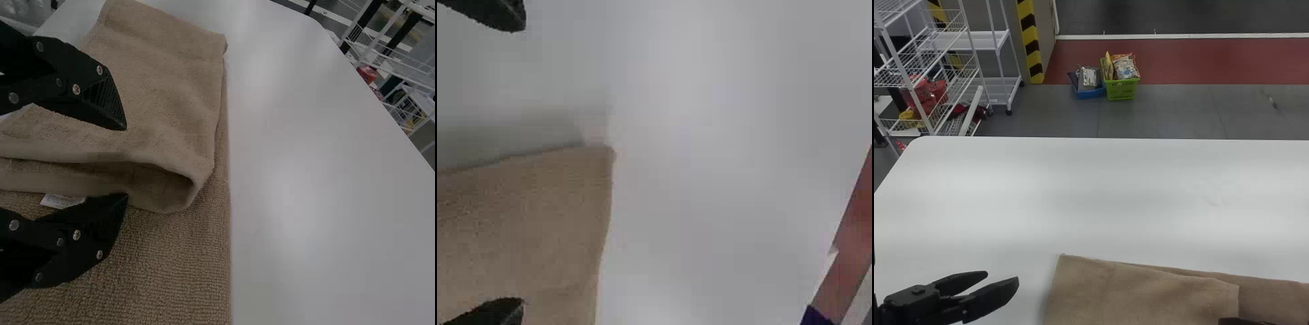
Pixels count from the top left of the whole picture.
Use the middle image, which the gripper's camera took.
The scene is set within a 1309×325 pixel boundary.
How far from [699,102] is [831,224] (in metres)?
0.366

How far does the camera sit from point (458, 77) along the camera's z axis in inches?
10.44

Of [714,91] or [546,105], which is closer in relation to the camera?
[546,105]

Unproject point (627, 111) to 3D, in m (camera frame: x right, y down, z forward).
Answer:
(-0.016, -0.032, 0.339)

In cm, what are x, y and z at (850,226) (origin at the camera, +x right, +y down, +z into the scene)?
(124.1, 40.8, 318.6)

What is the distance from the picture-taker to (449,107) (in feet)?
0.892

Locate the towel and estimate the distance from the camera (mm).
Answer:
(456, 235), 310 mm

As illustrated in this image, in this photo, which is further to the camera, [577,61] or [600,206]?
[600,206]

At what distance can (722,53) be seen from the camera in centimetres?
35.6

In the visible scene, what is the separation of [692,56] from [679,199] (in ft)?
0.430

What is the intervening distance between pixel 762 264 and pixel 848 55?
268 millimetres

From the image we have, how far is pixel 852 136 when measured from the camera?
1.769 feet

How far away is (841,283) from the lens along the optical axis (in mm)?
3797

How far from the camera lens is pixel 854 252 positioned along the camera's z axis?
139.56 inches

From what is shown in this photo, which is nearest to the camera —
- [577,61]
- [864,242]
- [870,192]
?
[577,61]

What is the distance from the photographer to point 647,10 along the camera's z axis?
30.1cm

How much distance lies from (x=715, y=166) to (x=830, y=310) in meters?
4.059

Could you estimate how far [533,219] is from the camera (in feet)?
1.099
